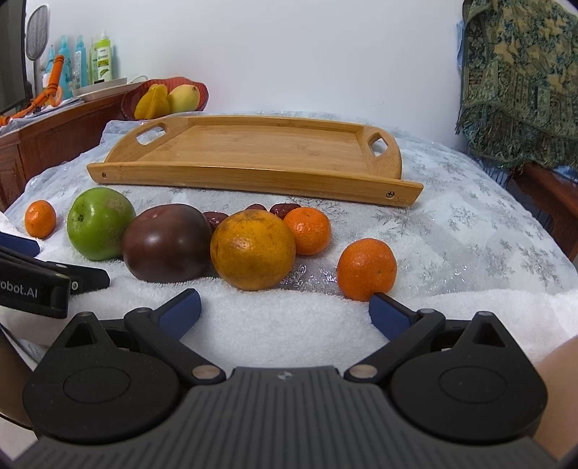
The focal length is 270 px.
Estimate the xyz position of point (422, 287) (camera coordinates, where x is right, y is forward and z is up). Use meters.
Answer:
(0.094, 0.167, -0.040)

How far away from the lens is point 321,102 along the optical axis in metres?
0.70

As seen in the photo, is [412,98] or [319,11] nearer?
[319,11]

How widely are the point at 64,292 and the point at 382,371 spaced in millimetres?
141

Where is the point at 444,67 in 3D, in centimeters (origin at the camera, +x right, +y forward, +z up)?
(44.9, 56.6, 46.6)

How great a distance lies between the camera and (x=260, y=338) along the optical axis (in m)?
0.13

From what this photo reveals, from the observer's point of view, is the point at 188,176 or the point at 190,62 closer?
the point at 188,176

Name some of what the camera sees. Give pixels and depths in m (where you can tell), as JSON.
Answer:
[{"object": "green apple", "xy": [99, 223], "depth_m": 0.155}, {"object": "dark purple fruit", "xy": [167, 242], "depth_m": 0.150}, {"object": "empty wooden tray", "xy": [253, 180], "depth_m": 0.248}, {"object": "patterned cloth", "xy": [520, 83]}]

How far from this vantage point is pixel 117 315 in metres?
0.12

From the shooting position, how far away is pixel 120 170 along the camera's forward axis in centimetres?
25.7

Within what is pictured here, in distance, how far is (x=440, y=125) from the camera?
66.3 cm

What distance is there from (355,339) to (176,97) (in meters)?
0.57

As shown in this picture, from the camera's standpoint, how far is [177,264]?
0.15 m

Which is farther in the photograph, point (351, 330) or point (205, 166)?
point (205, 166)

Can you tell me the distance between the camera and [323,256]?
0.630ft

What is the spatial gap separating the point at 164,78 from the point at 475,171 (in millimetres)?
893

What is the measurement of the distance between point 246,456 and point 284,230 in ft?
0.43

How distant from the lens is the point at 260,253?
146mm
